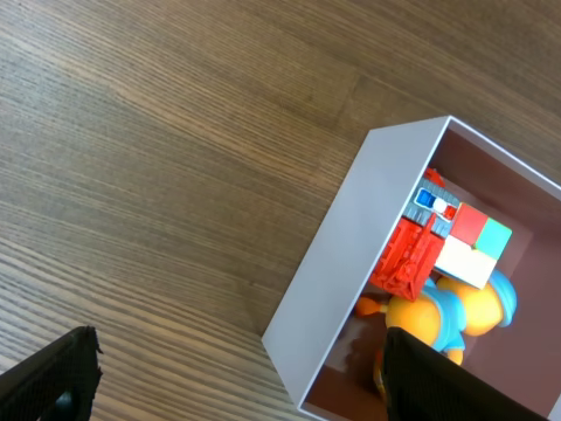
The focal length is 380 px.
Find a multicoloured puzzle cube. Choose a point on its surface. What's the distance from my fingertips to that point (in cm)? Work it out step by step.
Where the fingertips would meet: at (239, 346), depth: about 9.5 cm
Multicoloured puzzle cube: at (479, 235), depth: about 26.7 cm
Forward = object depth - fingertip depth = 26.7 - 9.5 = 17.2 cm
Right of the fingertips: about 16.9 cm
Down from the fingertips: about -1.7 cm
Total distance = sqrt(forward^2 + right^2 + down^2) = sqrt(17.2^2 + 16.9^2 + (-1.7)^2) = 24.2 cm
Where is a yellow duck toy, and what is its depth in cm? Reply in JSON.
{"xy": [454, 309], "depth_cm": 27.4}
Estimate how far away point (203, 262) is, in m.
0.29
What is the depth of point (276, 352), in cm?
26.9
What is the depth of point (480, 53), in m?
0.31
